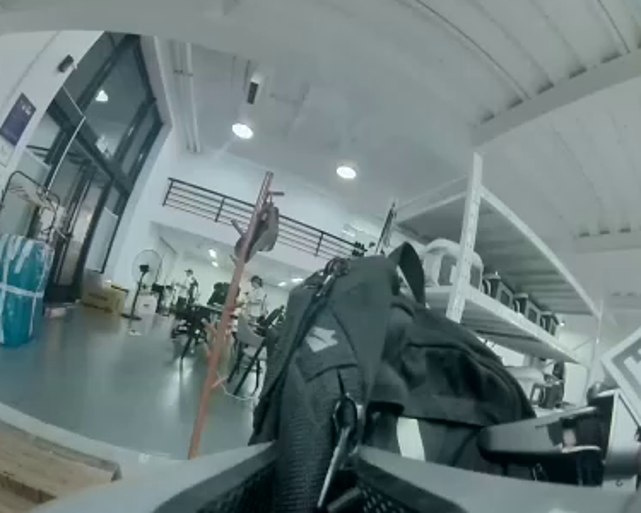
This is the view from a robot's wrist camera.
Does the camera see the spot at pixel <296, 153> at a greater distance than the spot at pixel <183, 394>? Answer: yes
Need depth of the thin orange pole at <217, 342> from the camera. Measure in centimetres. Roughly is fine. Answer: 88 cm
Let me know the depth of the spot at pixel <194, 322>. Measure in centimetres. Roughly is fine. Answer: 369 cm
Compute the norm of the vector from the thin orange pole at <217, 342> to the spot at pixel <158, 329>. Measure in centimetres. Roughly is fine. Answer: 410 cm
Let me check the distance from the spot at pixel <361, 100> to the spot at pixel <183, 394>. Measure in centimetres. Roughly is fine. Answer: 525 cm
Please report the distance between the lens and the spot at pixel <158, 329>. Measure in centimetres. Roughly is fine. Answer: 398 cm
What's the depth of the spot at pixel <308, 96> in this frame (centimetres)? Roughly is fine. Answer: 481 cm
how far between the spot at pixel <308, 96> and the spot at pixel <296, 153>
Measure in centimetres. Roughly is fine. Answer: 175 cm
